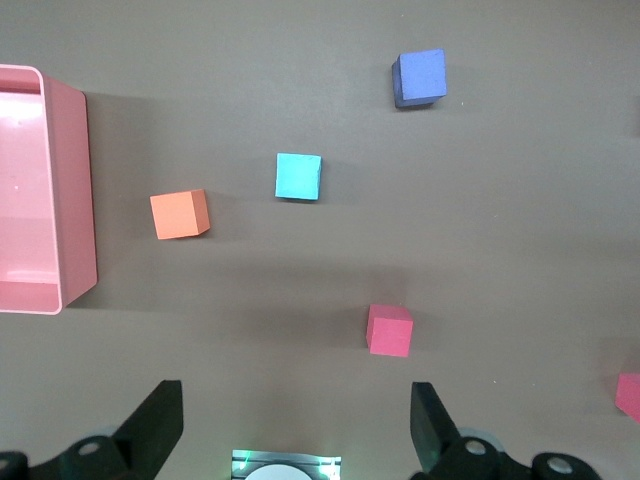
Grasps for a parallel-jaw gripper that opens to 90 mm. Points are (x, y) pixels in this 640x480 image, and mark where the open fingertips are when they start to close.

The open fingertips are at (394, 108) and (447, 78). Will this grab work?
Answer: Yes

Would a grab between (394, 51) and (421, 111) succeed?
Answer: Yes

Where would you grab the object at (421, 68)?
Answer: [[385, 75], [449, 78]]

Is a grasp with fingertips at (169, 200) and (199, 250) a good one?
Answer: No

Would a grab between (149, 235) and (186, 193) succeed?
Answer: No

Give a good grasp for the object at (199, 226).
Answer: [[168, 187], [197, 238]]

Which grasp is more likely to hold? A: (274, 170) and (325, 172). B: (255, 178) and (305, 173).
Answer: A

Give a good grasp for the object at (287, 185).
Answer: [[271, 173], [327, 178]]

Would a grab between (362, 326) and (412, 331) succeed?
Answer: Yes

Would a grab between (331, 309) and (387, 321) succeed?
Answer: No

